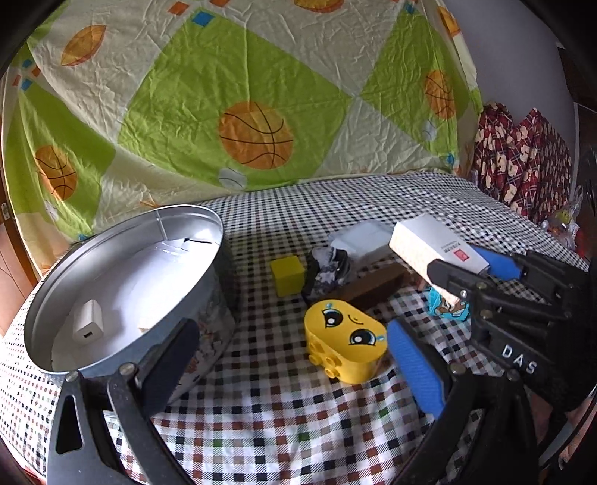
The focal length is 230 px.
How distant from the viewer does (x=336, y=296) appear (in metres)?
0.176

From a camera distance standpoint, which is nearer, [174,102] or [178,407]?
[178,407]

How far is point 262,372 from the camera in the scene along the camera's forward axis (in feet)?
0.491

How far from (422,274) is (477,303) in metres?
0.065

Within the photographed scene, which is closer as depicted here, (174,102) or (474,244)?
(474,244)

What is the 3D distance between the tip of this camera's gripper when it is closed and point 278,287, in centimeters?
8.2

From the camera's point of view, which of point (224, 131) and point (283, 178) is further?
point (283, 178)

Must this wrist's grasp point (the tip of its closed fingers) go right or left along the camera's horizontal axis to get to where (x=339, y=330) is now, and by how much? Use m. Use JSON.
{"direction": "right", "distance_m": 0.031}

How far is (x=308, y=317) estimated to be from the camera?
0.155 metres

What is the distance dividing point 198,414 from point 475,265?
22.0cm

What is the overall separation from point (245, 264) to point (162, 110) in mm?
372

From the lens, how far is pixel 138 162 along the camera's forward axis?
1.280 feet

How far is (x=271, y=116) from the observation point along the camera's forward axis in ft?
1.349

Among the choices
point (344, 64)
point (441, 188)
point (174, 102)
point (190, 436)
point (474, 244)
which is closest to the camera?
point (190, 436)

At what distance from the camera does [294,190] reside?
49.4 centimetres

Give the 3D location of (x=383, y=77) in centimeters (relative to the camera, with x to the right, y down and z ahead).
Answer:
(22.4, -43.6, 40.1)

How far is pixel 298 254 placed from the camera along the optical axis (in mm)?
278

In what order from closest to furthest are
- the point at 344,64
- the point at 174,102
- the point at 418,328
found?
the point at 418,328, the point at 174,102, the point at 344,64

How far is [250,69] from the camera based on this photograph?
0.341m

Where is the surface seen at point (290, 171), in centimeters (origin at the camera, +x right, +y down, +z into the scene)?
(-0.2, -19.2, 49.7)

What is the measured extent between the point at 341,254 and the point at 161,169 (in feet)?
1.429

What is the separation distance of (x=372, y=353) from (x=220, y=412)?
10.7 cm

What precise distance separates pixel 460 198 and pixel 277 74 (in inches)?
19.43

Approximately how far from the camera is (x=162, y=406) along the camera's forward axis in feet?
0.207

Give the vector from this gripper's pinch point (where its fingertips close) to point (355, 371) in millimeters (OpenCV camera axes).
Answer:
(40, 38, -4)

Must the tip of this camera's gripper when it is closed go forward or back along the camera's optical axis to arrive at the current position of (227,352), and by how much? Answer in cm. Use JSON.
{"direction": "forward", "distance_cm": 3.6}

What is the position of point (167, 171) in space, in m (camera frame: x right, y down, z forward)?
(-0.274, -0.185, 0.425)
